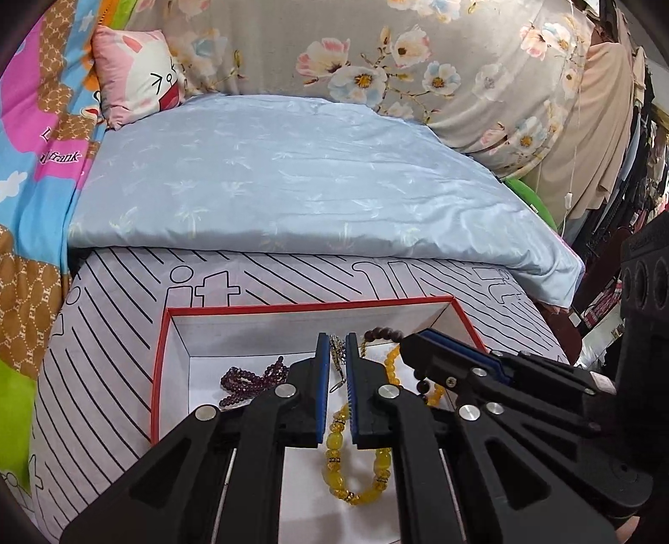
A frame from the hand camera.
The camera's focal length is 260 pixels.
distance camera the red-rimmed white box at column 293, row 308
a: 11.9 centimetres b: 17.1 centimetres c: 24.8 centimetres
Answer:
b
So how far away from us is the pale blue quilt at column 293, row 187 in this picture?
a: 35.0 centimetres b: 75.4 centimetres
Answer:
a
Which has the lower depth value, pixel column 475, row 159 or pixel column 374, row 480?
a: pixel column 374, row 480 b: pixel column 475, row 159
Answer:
a
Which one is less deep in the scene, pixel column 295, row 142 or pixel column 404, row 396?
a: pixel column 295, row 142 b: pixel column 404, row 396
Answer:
b
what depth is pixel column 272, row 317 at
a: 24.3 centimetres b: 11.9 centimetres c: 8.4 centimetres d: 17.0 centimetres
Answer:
d
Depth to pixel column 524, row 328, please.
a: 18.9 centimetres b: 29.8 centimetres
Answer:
b
